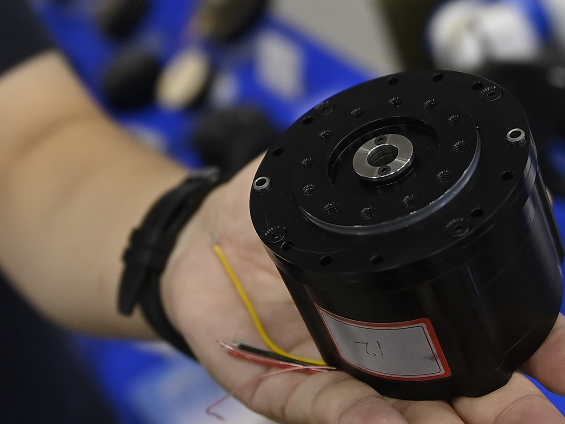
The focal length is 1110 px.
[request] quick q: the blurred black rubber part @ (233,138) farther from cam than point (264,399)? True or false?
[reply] true
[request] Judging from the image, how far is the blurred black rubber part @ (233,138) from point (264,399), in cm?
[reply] 41.3 cm
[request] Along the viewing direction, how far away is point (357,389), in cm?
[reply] 36.8 cm
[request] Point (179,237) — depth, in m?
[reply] 0.427 m
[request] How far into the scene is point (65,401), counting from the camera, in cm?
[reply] 55.2 cm
